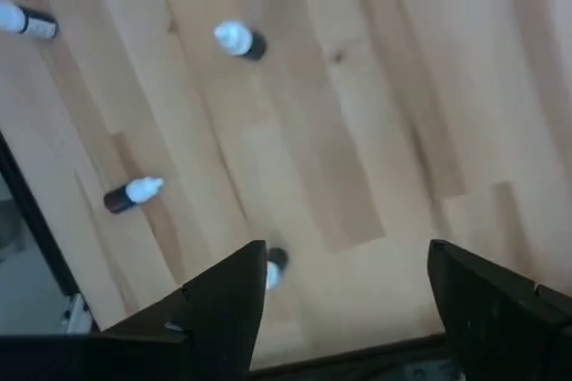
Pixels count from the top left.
Q: To center the small white-capped bottle near (240, 40) on the gripper's axis, what sideways and vertical motion is required, in inches? No need to be exact. Write numbers in words.
A: Left by two inches, then up by three inches.
Q: How far forward along the tool axis does the small white-capped bottle near (240, 40) sit relative to the gripper's fingertips, in inches? No need to be exact. Write numbers in words.
A: Five inches.
Q: The gripper tips — how far from the white cap near (141, 188), in inches? No need to be exact. Write numbers in words.
A: Nine inches.
